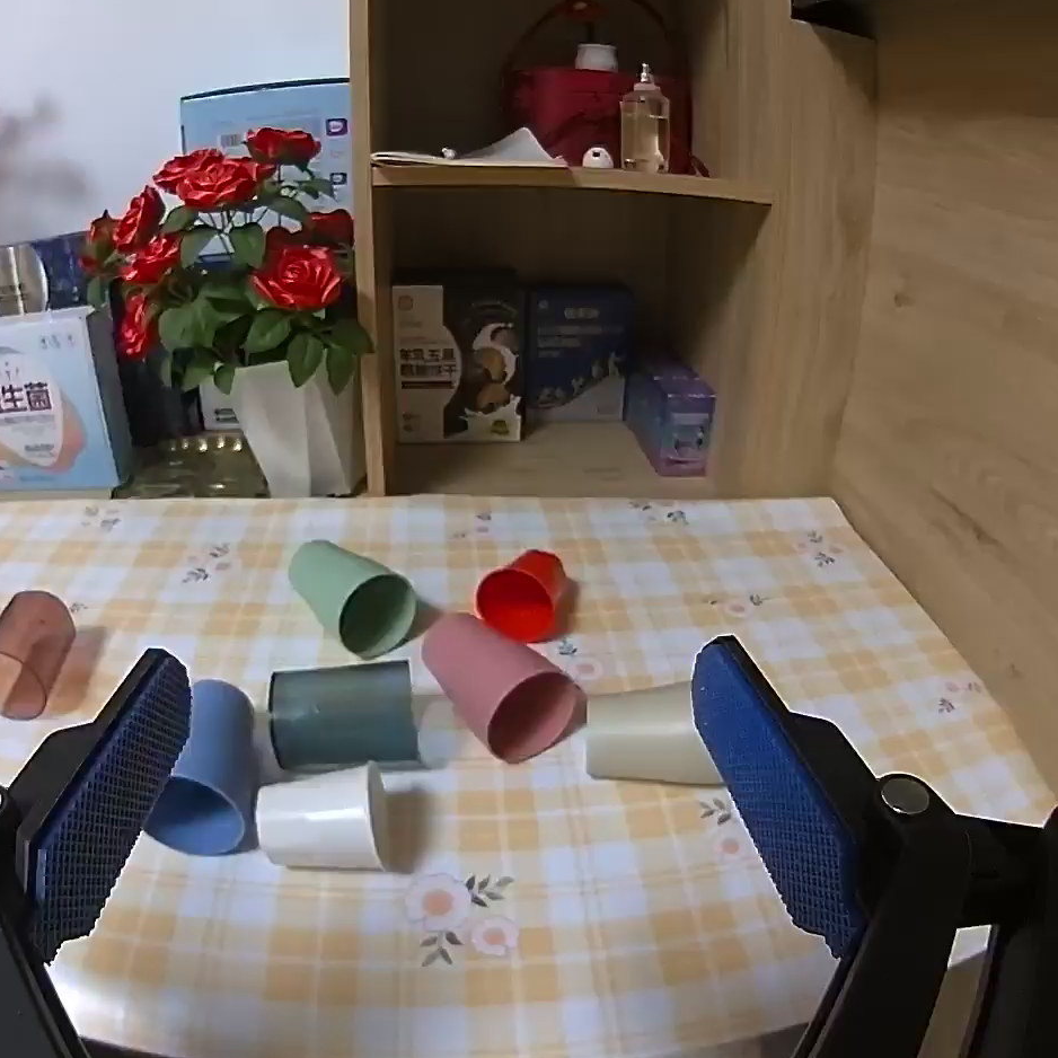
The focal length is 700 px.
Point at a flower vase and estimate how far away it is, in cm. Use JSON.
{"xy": [306, 435], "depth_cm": 75.2}
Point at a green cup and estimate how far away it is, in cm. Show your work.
Position in the image: (375, 624)
Edges: (328, 633), (371, 560)
Size in pixels = sqrt((371 - 328)^2 + (633 - 560)^2) = 85 px
Physical size: about 6.4 cm
Depth = focal length * physical size / size in pixels = 700 * 6.4 / 85 = 52.7 cm
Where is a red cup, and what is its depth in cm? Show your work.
Position in the image: (518, 599)
Edges: (478, 584), (561, 603)
Size in pixels = sqrt((561 - 478)^2 + (603 - 584)^2) = 85 px
Physical size: about 7.2 cm
Depth = focal length * physical size / size in pixels = 700 * 7.2 / 85 = 59.3 cm
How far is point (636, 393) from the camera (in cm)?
95.3
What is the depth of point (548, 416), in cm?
101.7
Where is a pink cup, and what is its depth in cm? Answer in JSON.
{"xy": [505, 690], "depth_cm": 40.7}
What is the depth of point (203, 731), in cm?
37.8
